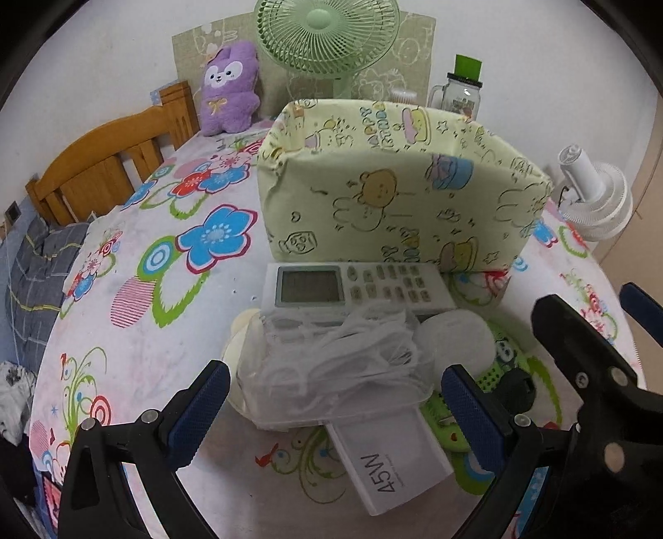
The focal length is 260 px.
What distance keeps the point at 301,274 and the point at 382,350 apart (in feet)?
0.244

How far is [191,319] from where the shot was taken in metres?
0.168

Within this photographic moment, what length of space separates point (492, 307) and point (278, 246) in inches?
6.45

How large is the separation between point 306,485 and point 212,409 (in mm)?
70

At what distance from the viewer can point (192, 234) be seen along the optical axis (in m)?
0.225

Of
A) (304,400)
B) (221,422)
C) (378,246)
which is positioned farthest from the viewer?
(378,246)

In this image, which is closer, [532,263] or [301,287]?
[301,287]

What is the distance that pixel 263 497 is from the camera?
102mm

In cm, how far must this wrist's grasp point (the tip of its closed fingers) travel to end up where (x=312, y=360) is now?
2.5

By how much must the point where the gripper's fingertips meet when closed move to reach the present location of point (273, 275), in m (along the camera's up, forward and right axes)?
(0.044, 0.030, -0.039)

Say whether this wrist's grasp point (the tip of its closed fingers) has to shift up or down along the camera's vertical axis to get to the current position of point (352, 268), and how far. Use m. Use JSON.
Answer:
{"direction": "up", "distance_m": 0.049}

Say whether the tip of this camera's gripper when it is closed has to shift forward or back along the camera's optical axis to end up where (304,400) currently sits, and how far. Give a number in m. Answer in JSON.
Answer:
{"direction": "back", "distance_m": 0.029}

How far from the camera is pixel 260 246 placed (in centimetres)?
21.2

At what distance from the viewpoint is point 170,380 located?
0.140 meters

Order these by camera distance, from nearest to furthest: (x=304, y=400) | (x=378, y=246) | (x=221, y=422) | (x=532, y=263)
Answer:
(x=304, y=400), (x=221, y=422), (x=378, y=246), (x=532, y=263)

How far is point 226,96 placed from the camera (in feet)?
1.177

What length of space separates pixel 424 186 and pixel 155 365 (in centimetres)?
21.2

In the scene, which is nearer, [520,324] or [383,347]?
[383,347]

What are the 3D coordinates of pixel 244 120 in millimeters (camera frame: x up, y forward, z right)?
(341, 407, -180)

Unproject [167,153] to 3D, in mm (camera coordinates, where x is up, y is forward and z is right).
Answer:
(377, 517, -460)

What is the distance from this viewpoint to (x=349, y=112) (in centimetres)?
21.0

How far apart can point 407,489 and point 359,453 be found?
3.0 cm

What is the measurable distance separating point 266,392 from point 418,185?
0.418 ft

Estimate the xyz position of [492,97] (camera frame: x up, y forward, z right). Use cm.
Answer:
(48.6, 40.9, 40.2)

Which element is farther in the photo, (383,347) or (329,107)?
(329,107)

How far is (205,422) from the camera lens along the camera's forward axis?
8.0 cm

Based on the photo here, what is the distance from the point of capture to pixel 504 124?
0.462 metres
